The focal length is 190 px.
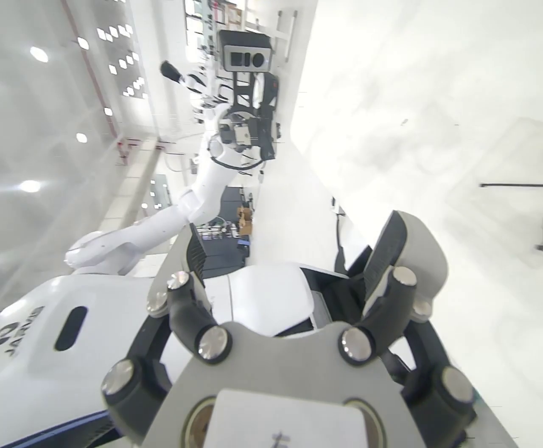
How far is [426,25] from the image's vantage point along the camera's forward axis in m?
0.262

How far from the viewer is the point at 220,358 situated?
0.053m

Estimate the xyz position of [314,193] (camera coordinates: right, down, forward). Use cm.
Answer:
(26.8, -15.8, 192.3)

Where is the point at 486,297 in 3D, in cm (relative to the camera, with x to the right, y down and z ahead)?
(22.2, 9.8, 21.1)

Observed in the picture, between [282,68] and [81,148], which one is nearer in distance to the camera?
[282,68]

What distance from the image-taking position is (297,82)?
7.145 ft

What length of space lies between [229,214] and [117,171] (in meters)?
3.648

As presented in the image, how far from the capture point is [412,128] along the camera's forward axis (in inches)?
11.21

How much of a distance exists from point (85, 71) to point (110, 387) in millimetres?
7408

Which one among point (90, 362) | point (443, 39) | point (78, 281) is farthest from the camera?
point (78, 281)

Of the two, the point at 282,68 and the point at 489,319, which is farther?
the point at 282,68

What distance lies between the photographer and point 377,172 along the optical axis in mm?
349

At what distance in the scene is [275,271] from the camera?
0.497m

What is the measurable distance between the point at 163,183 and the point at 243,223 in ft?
8.837

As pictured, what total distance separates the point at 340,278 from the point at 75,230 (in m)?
6.151

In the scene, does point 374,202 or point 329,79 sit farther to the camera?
point 329,79

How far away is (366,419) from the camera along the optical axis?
4.5cm

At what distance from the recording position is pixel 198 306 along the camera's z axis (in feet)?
0.239

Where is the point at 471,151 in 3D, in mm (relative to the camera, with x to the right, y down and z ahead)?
(214, -67, 220)

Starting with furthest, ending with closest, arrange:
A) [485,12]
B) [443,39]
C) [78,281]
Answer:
[78,281]
[443,39]
[485,12]

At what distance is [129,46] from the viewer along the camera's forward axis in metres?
4.776

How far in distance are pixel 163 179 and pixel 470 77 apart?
6417mm

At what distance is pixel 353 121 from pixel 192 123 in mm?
6389
